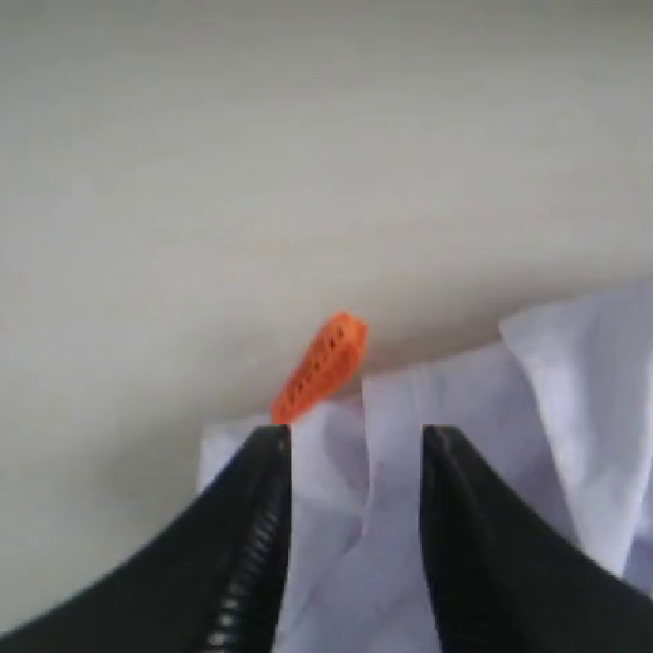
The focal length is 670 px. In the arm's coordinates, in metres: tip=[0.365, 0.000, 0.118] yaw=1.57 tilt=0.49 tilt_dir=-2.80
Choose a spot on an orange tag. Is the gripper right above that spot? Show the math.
Orange tag: at (298, 393)
Going straight down, the gripper lands at: (422, 416)
Offset right in the picture: about -0.049 m
Offset up in the picture: about 0.008 m
Picture right, in the arm's axes = (cos(yaw), sin(yaw)) = (cos(1.57), sin(1.57)) = (0.001, 1.000)
Picture up, in the arm's axes = (-sin(yaw), cos(yaw)) = (-1.000, 0.001)
Move = offset right * picture right + offset up * picture up = -0.049 * (0.001, 1.000) + 0.008 * (-1.000, 0.001) = (-0.008, -0.049) m
New position = tip + move = (0.365, 0.000) + (-0.008, -0.049) = (0.357, -0.049) m
Length of the move = sqrt((-0.008)^2 + (-0.049)^2) = 0.050 m
Lined up (within 0.02 m)? 0.050 >= 0.02, so no
